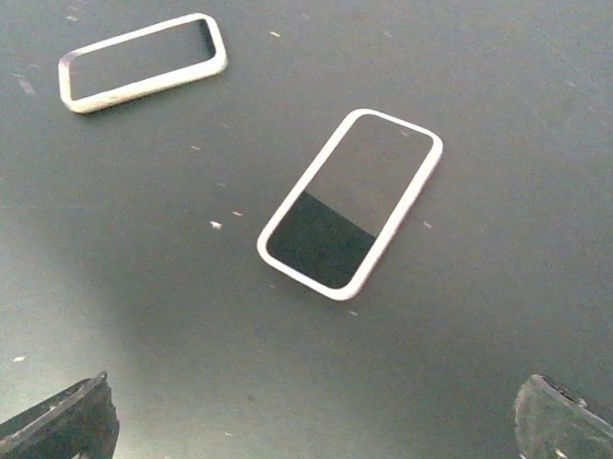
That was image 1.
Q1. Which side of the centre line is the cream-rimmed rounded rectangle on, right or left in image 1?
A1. left

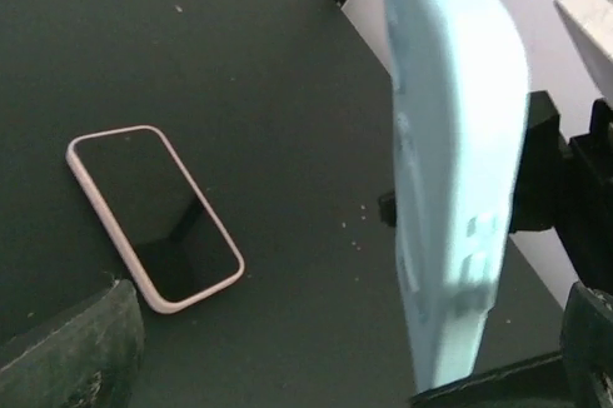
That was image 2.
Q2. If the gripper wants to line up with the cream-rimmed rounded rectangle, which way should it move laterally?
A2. left

